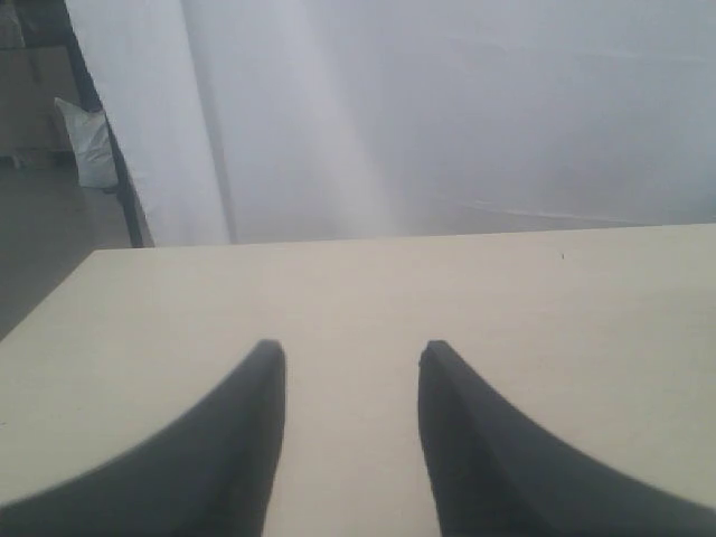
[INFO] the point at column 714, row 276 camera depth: 59 cm
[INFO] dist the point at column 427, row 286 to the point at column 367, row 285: 6 cm
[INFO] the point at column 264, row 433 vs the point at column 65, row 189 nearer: The point at column 264, row 433
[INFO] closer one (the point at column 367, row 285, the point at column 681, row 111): The point at column 367, row 285
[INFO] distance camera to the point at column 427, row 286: 59 cm
